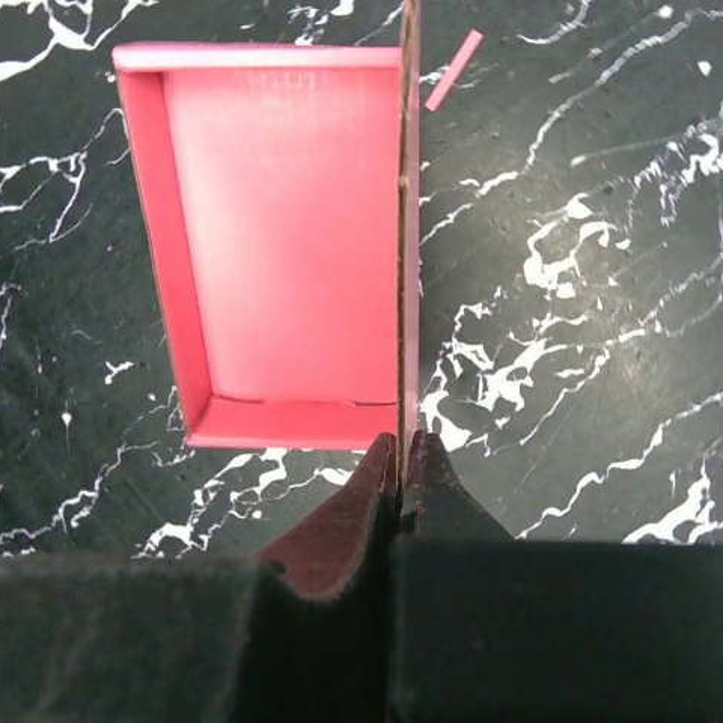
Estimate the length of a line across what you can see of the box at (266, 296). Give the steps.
Real size ≈ 12.7 cm
Opposite edges: (264, 46), (268, 446)
Size in pixels = √((268 - 264)² + (446 - 46)²) = 400 px
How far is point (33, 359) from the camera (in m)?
0.295
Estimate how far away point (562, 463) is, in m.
0.294
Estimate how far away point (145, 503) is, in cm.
30.7
